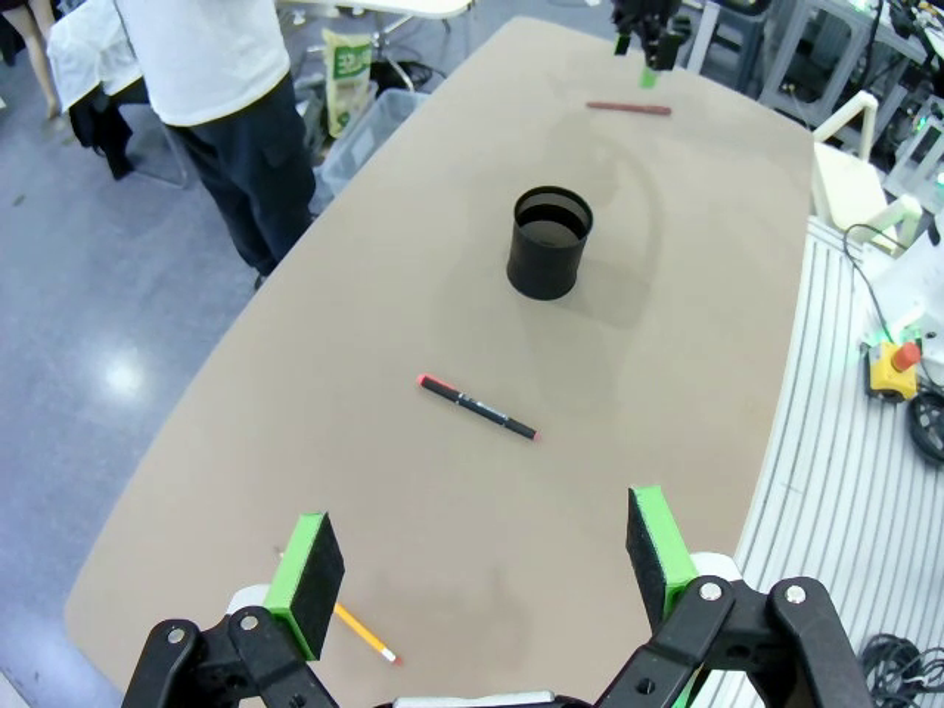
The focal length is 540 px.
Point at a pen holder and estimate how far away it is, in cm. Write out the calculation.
Location: (552, 217)
Edges: (533, 296), (560, 188)
Span in the image = √((560 - 533)² + (296 - 188)²) = 111 px
Real span ≈ 12.4 cm
Distance from the camera = focal length × real span / span in the image = 540 × 12.4 / 111 = 60.3 cm
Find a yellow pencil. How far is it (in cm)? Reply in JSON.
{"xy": [378, 645], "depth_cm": 43.7}
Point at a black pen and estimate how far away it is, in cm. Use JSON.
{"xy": [428, 382], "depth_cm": 54.7}
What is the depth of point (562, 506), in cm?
50.4
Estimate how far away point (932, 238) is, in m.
0.604
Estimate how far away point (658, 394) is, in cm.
55.6
